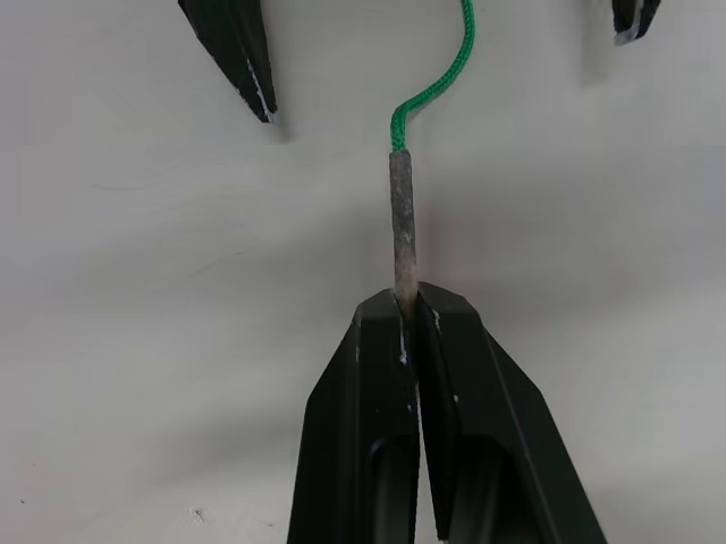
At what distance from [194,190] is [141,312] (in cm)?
3.0

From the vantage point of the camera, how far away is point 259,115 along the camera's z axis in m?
0.09

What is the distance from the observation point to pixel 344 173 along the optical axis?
10.0cm

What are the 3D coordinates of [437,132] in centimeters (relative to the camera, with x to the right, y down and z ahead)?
(1.7, -3.1, 10.0)

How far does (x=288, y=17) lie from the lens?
102mm

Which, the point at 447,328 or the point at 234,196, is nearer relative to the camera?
the point at 447,328

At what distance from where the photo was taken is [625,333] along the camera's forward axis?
0.327 feet

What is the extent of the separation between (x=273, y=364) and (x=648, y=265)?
88 mm

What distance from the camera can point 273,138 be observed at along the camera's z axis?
101 millimetres

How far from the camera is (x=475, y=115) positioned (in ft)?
0.33

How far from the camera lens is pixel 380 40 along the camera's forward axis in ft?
0.33

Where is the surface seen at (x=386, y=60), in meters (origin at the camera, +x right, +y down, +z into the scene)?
(0.005, -0.047, 0.101)

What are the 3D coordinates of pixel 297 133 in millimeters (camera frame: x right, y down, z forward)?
(-15, -31, 101)

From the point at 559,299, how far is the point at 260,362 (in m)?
0.07

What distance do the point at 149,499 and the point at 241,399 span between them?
0.03 meters

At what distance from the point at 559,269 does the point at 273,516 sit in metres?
0.09

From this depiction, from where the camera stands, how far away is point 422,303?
0.09 metres

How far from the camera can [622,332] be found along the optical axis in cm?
10.0

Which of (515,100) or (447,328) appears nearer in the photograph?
(447,328)
